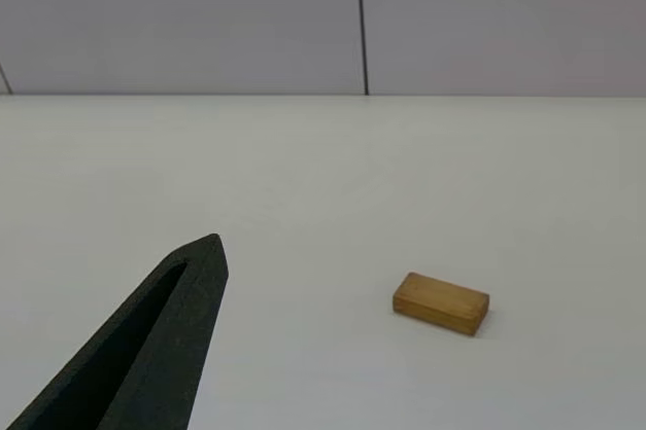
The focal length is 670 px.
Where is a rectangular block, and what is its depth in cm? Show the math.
Pixel: (441, 302)
Edge pixels: (395, 290), (485, 317)
Apparent size = √((485 - 395)² + (317 - 290)²) = 94 px
True size ≈ 6.3 cm
Depth = focal length × true size / apparent size = 670 × 6.3 / 94 = 44.9 cm
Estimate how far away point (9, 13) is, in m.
0.651
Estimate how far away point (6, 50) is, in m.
0.678
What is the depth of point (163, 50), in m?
0.673
